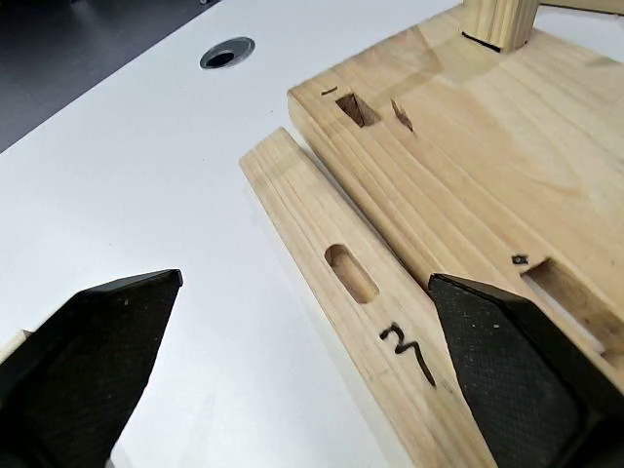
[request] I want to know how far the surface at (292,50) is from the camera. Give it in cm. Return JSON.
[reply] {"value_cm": 27.4}
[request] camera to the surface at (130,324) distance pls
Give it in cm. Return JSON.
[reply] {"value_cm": 7.1}
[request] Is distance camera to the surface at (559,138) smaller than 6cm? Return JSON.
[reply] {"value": false}
